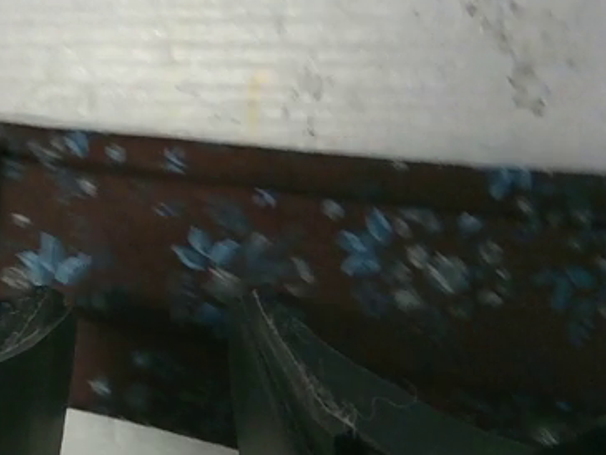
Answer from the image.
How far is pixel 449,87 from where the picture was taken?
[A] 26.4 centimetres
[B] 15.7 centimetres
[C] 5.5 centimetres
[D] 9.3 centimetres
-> B
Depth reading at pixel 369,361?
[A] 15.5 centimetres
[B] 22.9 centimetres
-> A
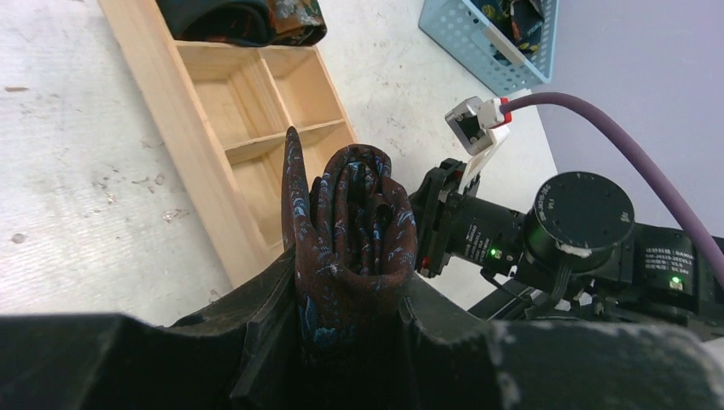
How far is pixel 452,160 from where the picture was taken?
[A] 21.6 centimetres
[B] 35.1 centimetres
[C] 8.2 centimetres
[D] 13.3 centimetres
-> B
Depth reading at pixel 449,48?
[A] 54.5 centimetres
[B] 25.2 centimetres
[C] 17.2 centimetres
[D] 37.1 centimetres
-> A
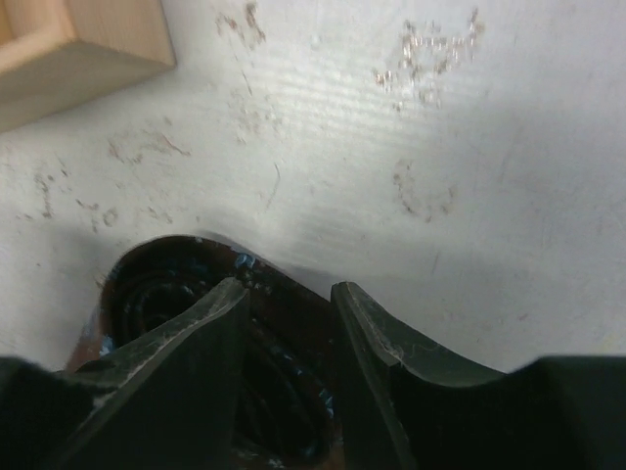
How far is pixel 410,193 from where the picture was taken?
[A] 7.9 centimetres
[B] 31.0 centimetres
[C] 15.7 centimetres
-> C
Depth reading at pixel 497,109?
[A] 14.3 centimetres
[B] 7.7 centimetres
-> A
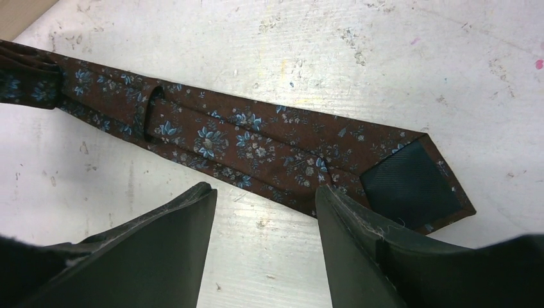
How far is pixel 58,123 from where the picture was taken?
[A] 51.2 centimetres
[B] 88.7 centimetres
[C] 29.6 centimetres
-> C
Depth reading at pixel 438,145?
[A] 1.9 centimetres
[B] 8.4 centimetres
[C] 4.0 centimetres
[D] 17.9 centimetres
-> D
